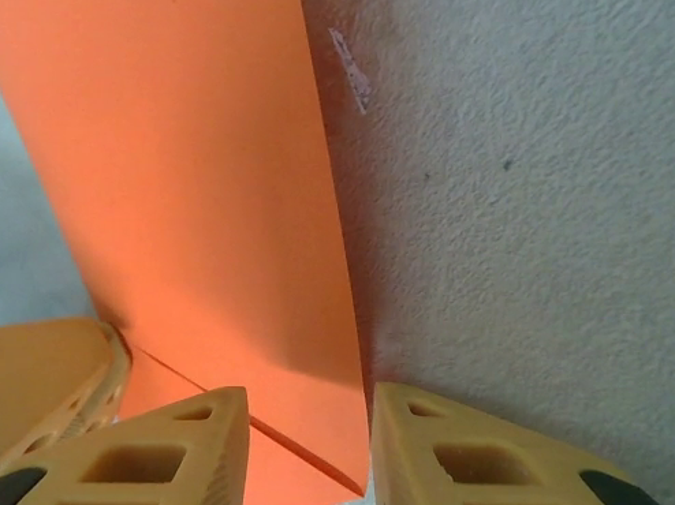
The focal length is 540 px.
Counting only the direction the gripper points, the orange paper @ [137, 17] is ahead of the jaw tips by 3 cm.
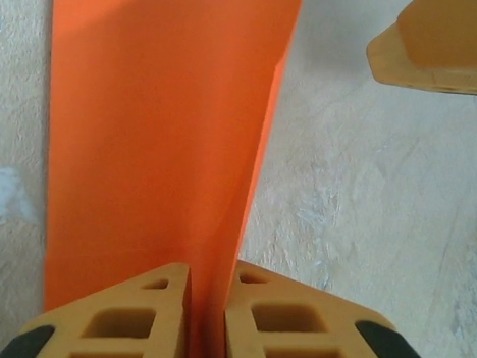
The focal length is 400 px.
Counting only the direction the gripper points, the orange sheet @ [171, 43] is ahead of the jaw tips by 6 cm.
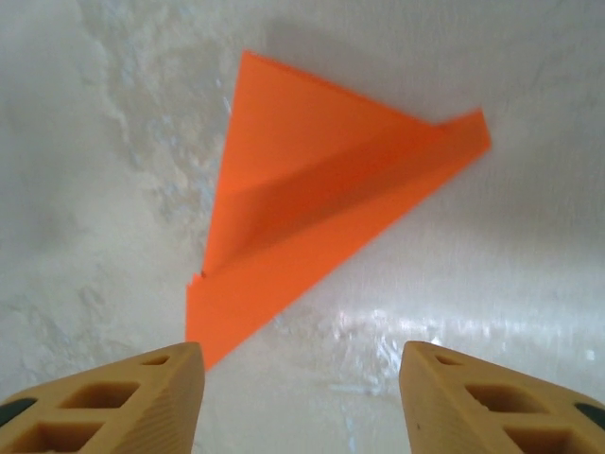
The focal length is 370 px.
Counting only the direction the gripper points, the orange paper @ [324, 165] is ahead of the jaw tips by 7 cm.
